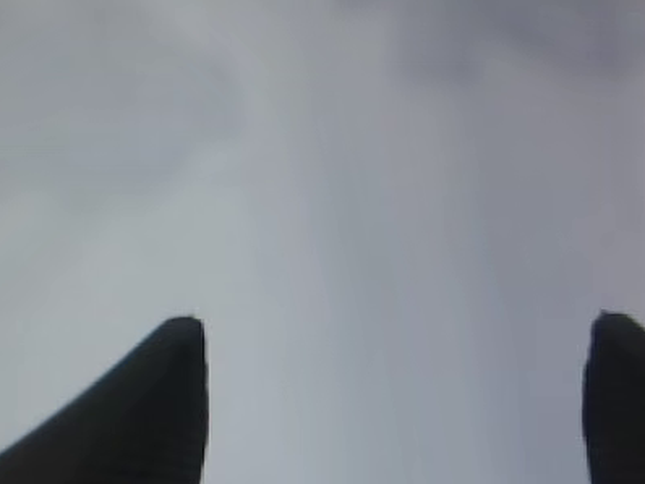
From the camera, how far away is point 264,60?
0.236 m

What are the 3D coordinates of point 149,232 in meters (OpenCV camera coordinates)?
(-0.052, -0.003, 0.245)

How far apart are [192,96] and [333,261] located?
0.065m

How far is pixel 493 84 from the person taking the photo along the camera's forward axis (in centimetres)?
23.6

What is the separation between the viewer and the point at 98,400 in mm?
97

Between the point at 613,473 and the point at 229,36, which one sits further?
the point at 229,36

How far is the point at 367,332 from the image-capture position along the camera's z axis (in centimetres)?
24.9

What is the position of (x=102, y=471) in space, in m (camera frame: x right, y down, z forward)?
(-0.022, 0.023, 0.085)

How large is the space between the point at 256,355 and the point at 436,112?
0.092 m

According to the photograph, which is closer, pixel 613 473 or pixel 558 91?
pixel 613 473

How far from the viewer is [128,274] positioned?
24.7 centimetres

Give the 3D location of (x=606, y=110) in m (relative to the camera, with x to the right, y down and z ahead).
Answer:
(0.087, -0.040, 0.237)

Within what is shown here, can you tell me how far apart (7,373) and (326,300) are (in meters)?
0.097

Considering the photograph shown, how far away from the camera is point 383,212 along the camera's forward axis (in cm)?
24.3

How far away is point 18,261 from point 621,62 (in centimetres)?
19.1

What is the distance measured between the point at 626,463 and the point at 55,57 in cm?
19.6

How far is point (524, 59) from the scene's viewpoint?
23.5 cm

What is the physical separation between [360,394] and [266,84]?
0.099 m

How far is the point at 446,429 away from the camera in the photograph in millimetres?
254

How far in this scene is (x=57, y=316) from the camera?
250 millimetres
